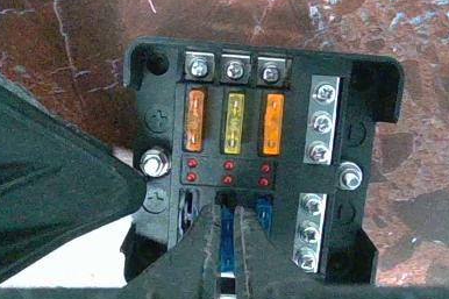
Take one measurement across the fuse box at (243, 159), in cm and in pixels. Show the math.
Real span ≈ 8.3 cm
Edge pixels: (136, 158), (370, 162)
Span in the image = √((370 - 136)² + (162 - 158)²) = 234 px
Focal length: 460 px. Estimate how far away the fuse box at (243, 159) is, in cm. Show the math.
Depth = focal length · real span / span in the image = 460 · 8.3 / 234 = 16.3 cm
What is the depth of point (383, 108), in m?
0.153
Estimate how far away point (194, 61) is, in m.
0.146
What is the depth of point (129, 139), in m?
0.177
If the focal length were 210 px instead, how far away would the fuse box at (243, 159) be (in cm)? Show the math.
Depth = focal length · real span / span in the image = 210 · 8.3 / 234 = 7.4 cm
